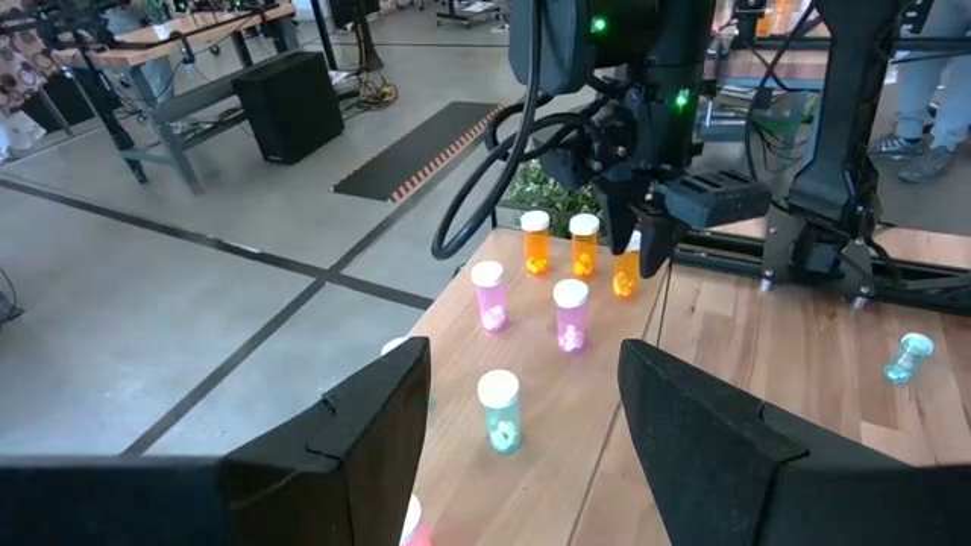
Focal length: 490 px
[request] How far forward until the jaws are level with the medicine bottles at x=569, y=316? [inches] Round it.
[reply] 10 inches from the fingertips.
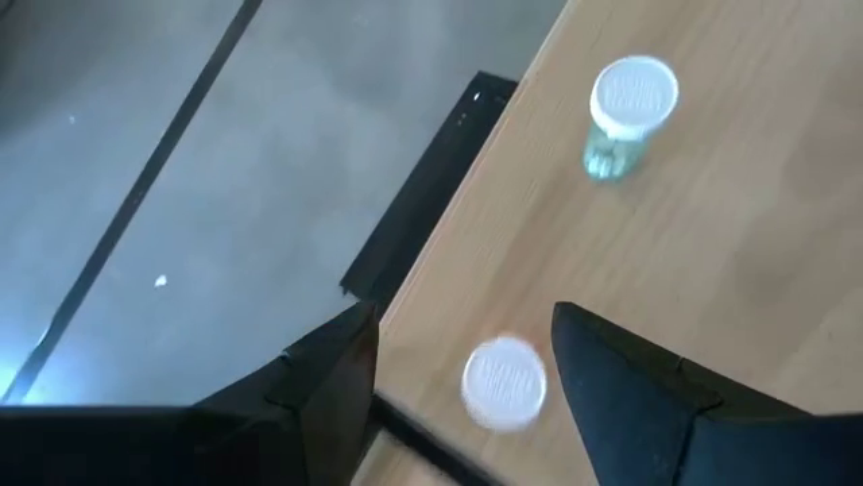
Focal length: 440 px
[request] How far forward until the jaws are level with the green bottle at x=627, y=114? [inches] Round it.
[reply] 2 inches from the fingertips.
